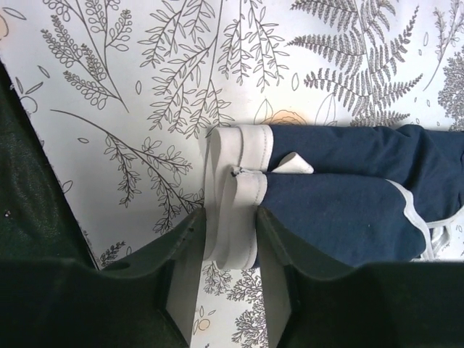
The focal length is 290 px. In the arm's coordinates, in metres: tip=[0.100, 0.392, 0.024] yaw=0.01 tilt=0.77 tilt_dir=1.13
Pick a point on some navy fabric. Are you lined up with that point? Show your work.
Navy fabric: at (419, 159)
Where the gripper would land, going straight down: (229, 213)
Error right in the image ≈ 0.136 m
Error up in the image ≈ 0.023 m
Image right, in the arm's axes = (cos(yaw), sin(yaw)) = (cos(0.01), sin(0.01)) = (1.000, 0.010)
Image up, in the arm's axes = (-sin(yaw), cos(yaw)) = (-0.010, 1.000)
Move = error right * image right + error up * image up = 0.136 * (1.000, 0.010) + 0.023 * (-0.010, 1.000) = (0.136, 0.024) m
New position = tip + move = (0.100, 0.392) + (0.136, 0.024) = (0.236, 0.416) m
Distance to move = sqrt(0.136^2 + 0.024^2) = 0.138 m
Lined up (within 0.02 m)? 0.138 >= 0.02, so no
